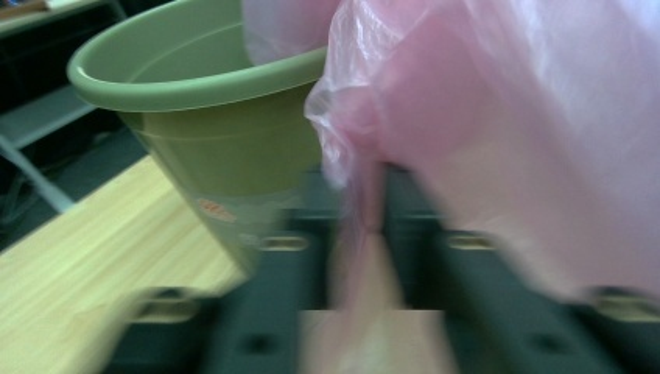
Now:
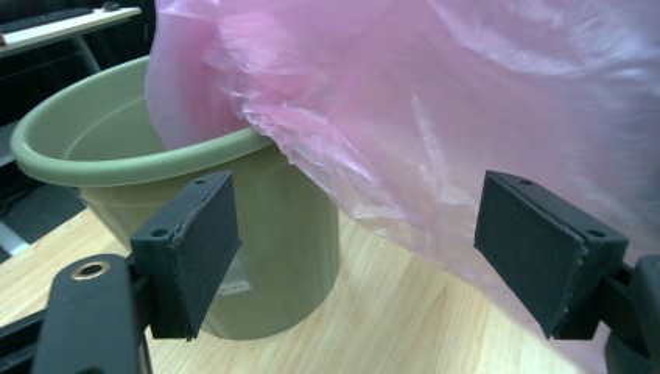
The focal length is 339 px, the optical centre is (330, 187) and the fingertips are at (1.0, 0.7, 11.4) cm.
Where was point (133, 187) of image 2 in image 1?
[201, 116]
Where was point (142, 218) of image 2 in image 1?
[206, 155]
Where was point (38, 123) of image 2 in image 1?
[100, 50]
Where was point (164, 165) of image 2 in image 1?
[248, 82]
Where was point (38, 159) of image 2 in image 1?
[97, 84]
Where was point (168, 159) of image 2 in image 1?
[257, 74]
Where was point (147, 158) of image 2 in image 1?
[229, 74]
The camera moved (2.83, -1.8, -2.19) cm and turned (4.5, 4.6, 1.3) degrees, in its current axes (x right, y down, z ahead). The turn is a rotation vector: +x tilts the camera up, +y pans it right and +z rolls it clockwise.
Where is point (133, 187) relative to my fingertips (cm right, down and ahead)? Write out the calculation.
In image 1: (201, 116)
Lens distortion: small
Without the rotation = (201, 116) rotated by (-4.5, -4.6, -1.3) degrees = (169, 145)
Parallax in y = 145 - 187 = -42 px
Pixels from centre = 145 - 187 = -42 px
Depth = (focal length * move down - pixels from centre * move ahead) / parallax = (339 * (-1.8) - (-42) * (-2.19)) / (-42) = (-610.2 - 91.98) / (-42) = -702.18 / (-42) = 16.7 cm
Right of the camera = (x - centre x) * depth / focal length = (133 - 330) * 16.7 / 339 = -9.7 cm
Down from the camera = (y - centre y) * depth / focal length = (187 - 187) * 16.7 / 339 = 0.0 cm
From the fingertips = (right, down, depth) - fingertips = (-9.7, 0.0, 16.7) - (1.0, 0.7, 11.4) = (-10.7, -0.7, 5.3) cm
If I closed now, would that point be between the fingertips? no
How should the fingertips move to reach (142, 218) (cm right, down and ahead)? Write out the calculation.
In image 1: (206, 155)
Lens distortion: small
Without the rotation = (206, 155) rotated by (-4.5, -4.6, -1.3) degrees = (174, 184)
Parallax in y = 184 - 218 = -34 px
Pixels from centre = 184 - 187 = -3 px
Depth = (focal length * move down - pixels from centre * move ahead) / parallax = (339 * (-1.8) - (-3) * (-2.19)) / (-34) = (-610.2 - 6.57) / (-34) = -616.77 / (-34) = 18.1 cm
Right of the camera = (x - centre x) * depth / focal length = (142 - 330) * 18.1 / 339 = -10.0 cm
Down from the camera = (y - centre y) * depth / focal length = (218 - 187) * 18.1 / 339 = 1.7 cm
From the fingertips = (right, down, depth) - fingertips = (-10.0, 1.7, 18.1) - (1.0, 0.7, 11.4) = (-11.0, 1.0, 6.7) cm
If I closed now, would that point be between the fingertips? no
